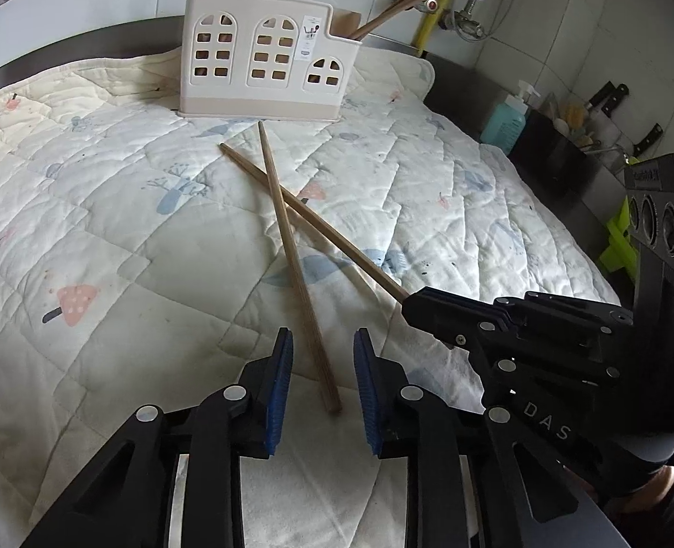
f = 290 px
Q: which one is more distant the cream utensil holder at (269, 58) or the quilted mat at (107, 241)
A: The cream utensil holder is further away.
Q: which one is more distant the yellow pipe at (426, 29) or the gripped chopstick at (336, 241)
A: The yellow pipe is further away.
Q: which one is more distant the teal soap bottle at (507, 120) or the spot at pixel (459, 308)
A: The teal soap bottle at (507, 120) is further away.
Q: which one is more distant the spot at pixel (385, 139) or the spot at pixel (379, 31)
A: The spot at pixel (379, 31) is further away.
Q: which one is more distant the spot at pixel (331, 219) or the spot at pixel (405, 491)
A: The spot at pixel (331, 219) is further away.
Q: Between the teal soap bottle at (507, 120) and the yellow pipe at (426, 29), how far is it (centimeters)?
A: Roughly 22.8 cm in a straight line.
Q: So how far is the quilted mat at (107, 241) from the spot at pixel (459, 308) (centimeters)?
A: About 20.1 cm.
